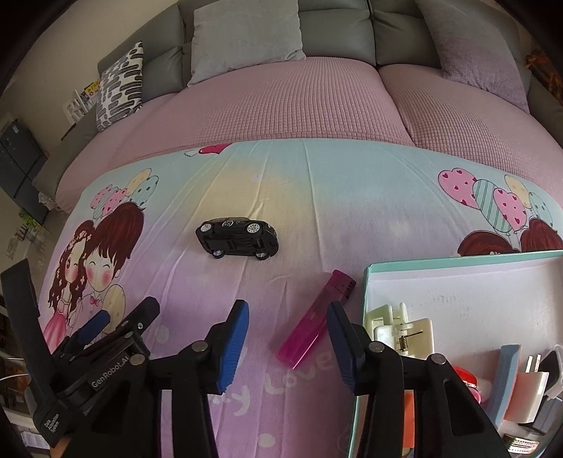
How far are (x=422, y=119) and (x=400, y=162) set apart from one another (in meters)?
0.18

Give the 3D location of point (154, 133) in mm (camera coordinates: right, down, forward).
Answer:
(-318, -281, 399)

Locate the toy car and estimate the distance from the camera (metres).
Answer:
[238,238], 0.171 metres

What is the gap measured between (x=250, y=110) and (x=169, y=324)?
354mm

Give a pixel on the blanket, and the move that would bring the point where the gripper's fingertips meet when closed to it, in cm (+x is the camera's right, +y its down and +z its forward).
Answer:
[310, 197], offset (2.3, -8.6, 7.4)

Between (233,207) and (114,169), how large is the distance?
0.42 meters

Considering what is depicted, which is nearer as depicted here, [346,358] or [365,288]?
[346,358]

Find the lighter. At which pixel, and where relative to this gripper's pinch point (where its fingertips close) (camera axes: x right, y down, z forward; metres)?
(316, 321), offset (0.021, 0.014, 0.018)

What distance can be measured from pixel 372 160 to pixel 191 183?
8.69 inches

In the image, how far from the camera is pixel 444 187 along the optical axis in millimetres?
178

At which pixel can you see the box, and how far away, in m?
(457,262), 0.121 m

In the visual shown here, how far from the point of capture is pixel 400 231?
0.17m

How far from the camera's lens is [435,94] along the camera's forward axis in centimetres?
28.5

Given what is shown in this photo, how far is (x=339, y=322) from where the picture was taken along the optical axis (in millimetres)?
90

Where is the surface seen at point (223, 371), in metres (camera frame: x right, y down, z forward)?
(-0.023, 0.045, 0.069)

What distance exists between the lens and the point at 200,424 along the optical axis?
0.135 ft

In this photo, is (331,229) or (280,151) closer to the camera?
(331,229)

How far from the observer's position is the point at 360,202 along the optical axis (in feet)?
0.62

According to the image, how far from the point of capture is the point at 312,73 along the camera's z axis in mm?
381

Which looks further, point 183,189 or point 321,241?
point 183,189

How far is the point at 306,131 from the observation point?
28.8 centimetres
